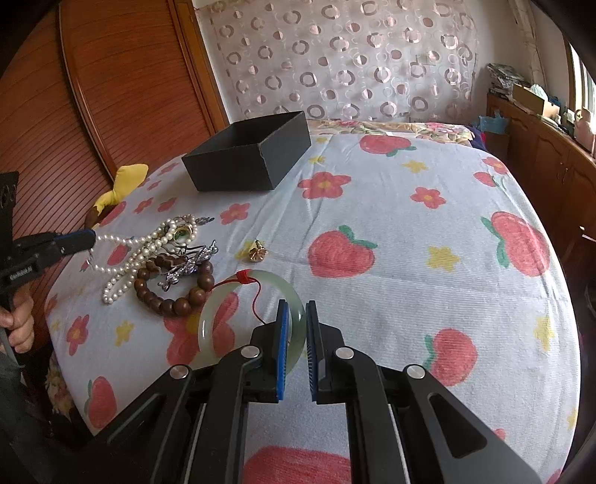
[request] Estimate how far from the lens the point at column 363, row 210 is. Use inches.
[reply] 7.6 inches
[request] Report the depth value at the point at column 255, row 311. Use inches.
[reply] 5.7 inches
[request] Say which is nearer to the lens: the box near column 238, row 164 or the point at column 150, row 221.
[reply] the box near column 238, row 164
[request] What's the camera depth reading for the point at column 369, row 69 (inches)?
[reply] 53.8 inches
[request] How much distance lies between the point at column 363, row 210 and the box near column 238, row 164, point to point (inches)?
[reply] 5.4 inches
[request] Let me know the depth of the point at column 396, row 316. Use inches.
[reply] 4.8 inches
